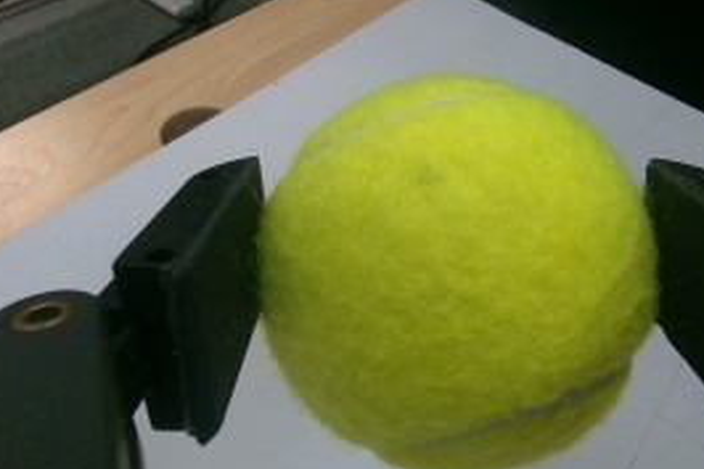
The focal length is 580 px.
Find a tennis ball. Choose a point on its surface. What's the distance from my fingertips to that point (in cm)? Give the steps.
Where the fingertips would meet: at (440, 223), depth ~ 10.8 cm
Tennis ball: at (459, 258), depth ~ 8.5 cm
Forward = object depth - fingertip depth = 8.5 - 10.8 = -2.3 cm
Right of the fingertips ~ 0.2 cm
Down from the fingertips ~ 0.6 cm
Total distance = sqrt(forward**2 + right**2 + down**2) = sqrt((-2.3)**2 + 0.2**2 + 0.6**2) = 2.4 cm
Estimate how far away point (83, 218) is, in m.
0.297
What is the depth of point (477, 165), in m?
0.088
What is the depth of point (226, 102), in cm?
40.0
